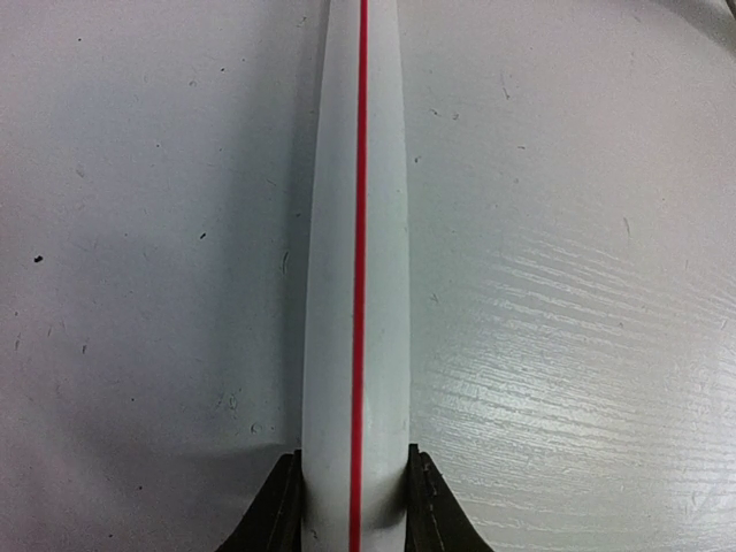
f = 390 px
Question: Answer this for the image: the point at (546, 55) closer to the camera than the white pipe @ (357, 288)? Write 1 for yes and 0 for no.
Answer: 0

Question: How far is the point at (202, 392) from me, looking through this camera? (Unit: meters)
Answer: Roughly 0.102m

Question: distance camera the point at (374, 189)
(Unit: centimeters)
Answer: Roughly 11.3cm

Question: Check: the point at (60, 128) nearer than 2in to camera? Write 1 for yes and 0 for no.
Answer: 0

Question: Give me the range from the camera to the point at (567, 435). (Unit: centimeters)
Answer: Roughly 9.9cm

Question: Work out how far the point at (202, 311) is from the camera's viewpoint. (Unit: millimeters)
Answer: Roughly 108mm

